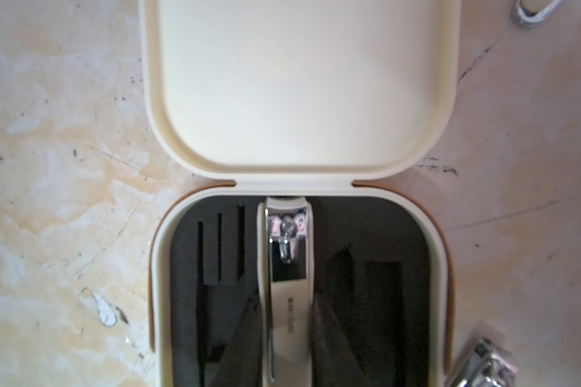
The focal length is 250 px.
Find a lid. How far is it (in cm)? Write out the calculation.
Pixel: (300, 56)
Edge pixels: (144, 69), (455, 69)
Size in pixels = 455 - 144 = 311 px
Real size: about 12.6 cm
Distance = focal length * real size / size in pixels = 250 * 12.6 / 311 = 10.1 cm
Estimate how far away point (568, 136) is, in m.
0.100
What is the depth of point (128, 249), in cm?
11.2
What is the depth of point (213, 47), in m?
0.095
